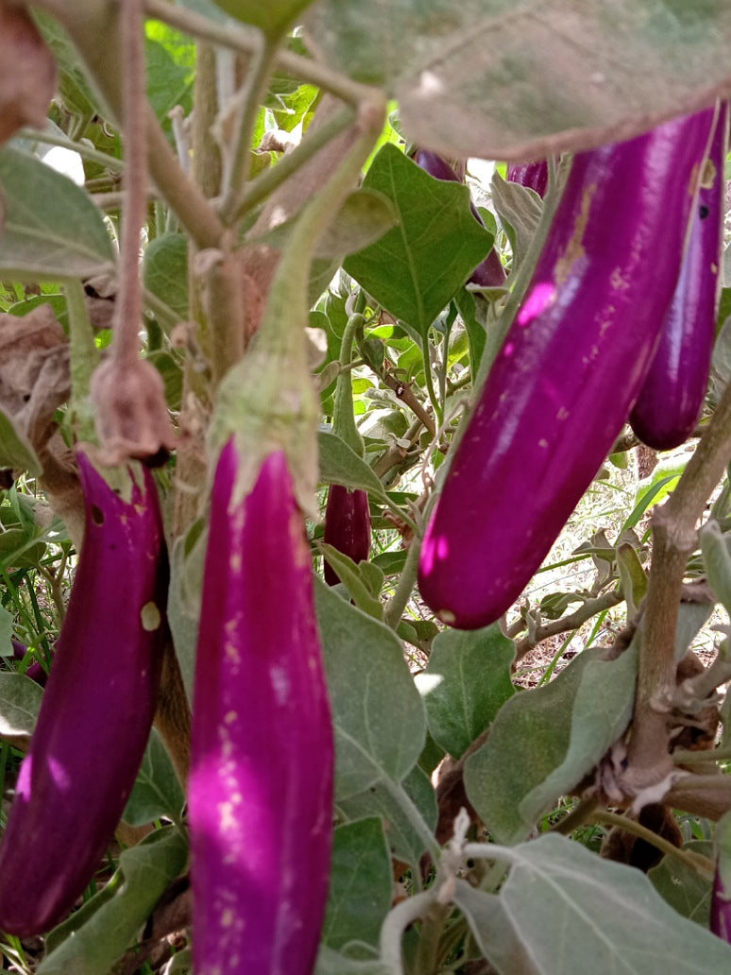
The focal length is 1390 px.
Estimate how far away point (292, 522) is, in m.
0.343
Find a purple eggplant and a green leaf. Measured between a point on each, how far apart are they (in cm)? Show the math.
Purple eggplant: pixel (564, 370), depth ≈ 38.7 cm
Green leaf: pixel (367, 696), depth ≈ 49.1 cm
Difference in the image plane ≈ 11.9 cm
Depth difference = 49.1 - 38.7 = 10.4 cm
Total distance = sqrt(difference in the image plane^2 + depth difference^2) = sqrt(11.9^2 + 10.4^2) = 15.8 cm
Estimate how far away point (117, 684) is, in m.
0.433
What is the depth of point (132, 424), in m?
0.361
